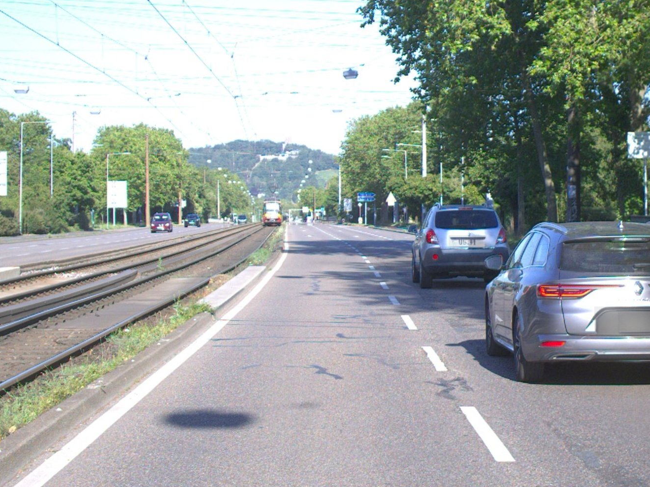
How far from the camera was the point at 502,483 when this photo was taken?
9.68m

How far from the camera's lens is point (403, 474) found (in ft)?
32.2

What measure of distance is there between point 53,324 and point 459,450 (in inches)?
560

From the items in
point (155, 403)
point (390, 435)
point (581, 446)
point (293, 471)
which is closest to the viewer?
point (293, 471)

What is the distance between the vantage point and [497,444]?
1113 cm

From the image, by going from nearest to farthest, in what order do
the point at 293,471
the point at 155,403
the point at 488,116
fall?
the point at 293,471
the point at 155,403
the point at 488,116

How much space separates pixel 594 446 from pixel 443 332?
420 inches

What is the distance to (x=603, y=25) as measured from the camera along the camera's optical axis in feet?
143

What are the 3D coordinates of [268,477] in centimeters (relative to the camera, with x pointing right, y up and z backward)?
(-33, -135, -978)

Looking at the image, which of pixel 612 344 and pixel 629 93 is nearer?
pixel 612 344

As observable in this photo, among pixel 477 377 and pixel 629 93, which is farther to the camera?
pixel 629 93

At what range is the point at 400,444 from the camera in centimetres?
1113

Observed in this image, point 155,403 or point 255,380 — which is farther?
point 255,380

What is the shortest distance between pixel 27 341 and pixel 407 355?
5.99 m

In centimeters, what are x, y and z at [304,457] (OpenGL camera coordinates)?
(-13, -132, -1050)

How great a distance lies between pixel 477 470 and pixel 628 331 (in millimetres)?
3914

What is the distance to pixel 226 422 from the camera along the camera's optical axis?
12.2 meters

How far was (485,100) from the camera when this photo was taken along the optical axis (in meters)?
63.6

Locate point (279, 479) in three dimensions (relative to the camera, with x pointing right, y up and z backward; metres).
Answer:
(-0.26, -1.36, -9.75)

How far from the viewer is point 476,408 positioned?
13.2 meters

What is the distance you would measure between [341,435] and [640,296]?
127 inches

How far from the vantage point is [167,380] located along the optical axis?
15.2 metres

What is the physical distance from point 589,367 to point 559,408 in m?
0.54
